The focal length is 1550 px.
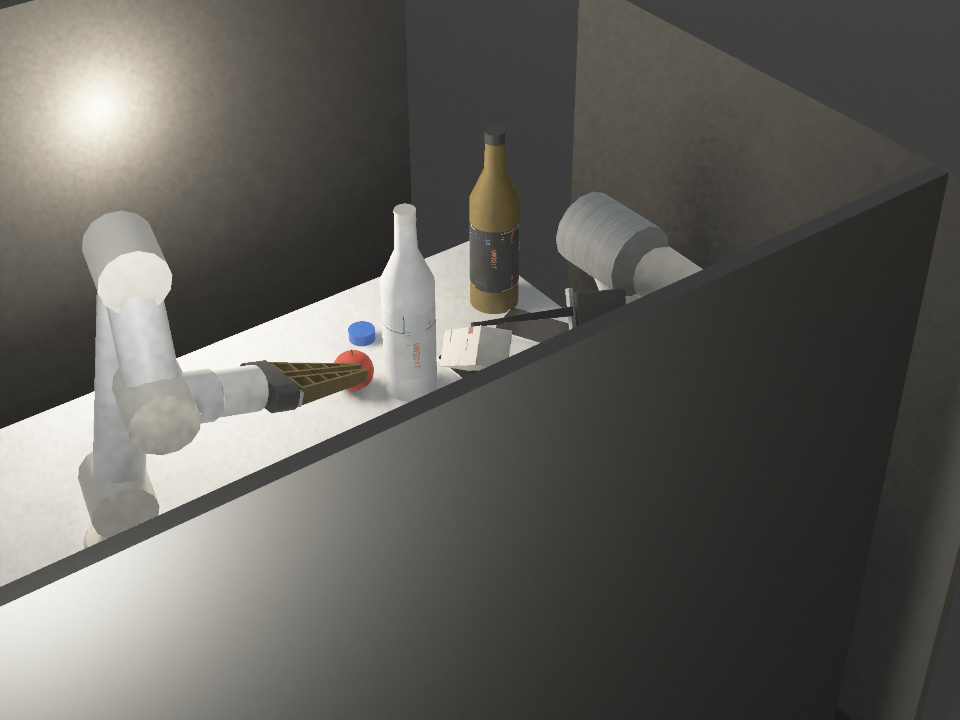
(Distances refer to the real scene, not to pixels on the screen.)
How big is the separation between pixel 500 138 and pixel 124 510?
0.772 m

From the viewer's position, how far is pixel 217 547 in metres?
1.292

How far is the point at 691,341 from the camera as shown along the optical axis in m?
1.556

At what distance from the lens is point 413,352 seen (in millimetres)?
2182

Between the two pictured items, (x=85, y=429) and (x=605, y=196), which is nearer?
(x=605, y=196)

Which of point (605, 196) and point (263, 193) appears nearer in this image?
point (605, 196)

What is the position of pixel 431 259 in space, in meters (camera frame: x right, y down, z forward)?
(-0.079, -0.164, 2.527)

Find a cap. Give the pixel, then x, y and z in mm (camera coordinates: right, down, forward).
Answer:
(361,333), at (-178, -40, 2336)

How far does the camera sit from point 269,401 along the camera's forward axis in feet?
6.058

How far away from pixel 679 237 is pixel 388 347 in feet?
1.835

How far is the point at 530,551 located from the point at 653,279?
19.48 inches

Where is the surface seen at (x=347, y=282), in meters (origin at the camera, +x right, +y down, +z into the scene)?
(-0.233, -0.136, 2.725)

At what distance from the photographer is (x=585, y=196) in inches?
77.25

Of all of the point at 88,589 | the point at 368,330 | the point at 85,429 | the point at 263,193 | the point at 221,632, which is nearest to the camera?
the point at 88,589

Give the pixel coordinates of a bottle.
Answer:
(408, 314)

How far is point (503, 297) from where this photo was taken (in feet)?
7.840

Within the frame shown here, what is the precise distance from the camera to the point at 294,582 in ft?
4.507

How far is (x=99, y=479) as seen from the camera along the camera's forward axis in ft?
6.177

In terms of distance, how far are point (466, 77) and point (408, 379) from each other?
2.333m
